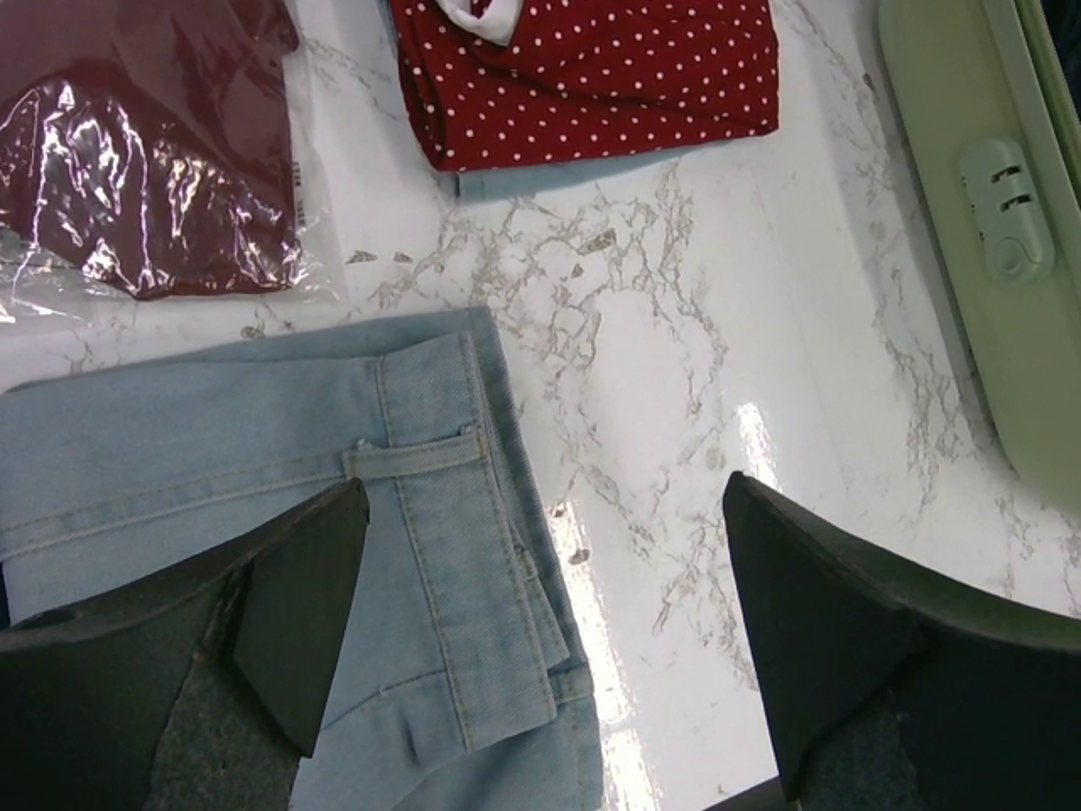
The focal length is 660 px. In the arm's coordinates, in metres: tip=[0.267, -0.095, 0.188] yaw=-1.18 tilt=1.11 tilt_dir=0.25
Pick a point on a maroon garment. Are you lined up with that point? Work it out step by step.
Maroon garment: pixel (147, 151)
Going straight down, the gripper lands at: (457, 518)
Gap right in the image ~ -0.133 m
Gap up in the image ~ 0.149 m
Image right, in the arm's axes = (cos(yaw), sin(yaw)) = (cos(-1.18), sin(-1.18)) = (0.381, -0.925)
Image up, in the arm's axes = (-sin(yaw), cos(yaw)) = (0.925, 0.381)
Move = gap right * image right + gap up * image up = -0.133 * (0.381, -0.925) + 0.149 * (0.925, 0.381) = (0.087, 0.180) m
Target = tip + move = (0.267, -0.095) + (0.087, 0.180) = (0.354, 0.085) m
Distance to move = sqrt(0.087**2 + 0.180**2) = 0.200 m
Lined up (within 0.02 m)? 0.200 >= 0.02, so no
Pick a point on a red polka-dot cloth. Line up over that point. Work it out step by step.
Red polka-dot cloth: pixel (595, 76)
Going straight down, the gripper lands at: (457, 518)
Gap right in the image ~ 0.060 m
Gap up in the image ~ 0.213 m
Image right, in the arm's axes = (cos(yaw), sin(yaw)) = (cos(-1.18), sin(-1.18)) = (0.381, -0.925)
Image up, in the arm's axes = (-sin(yaw), cos(yaw)) = (0.925, 0.381)
Move = gap right * image right + gap up * image up = 0.060 * (0.381, -0.925) + 0.213 * (0.925, 0.381) = (0.220, 0.026) m
Target = tip + move = (0.267, -0.095) + (0.220, 0.026) = (0.487, -0.069) m
Distance to move = sqrt(0.220**2 + 0.026**2) = 0.222 m
Lined up before moving (within 0.02 m)? 0.222 >= 0.02, so no
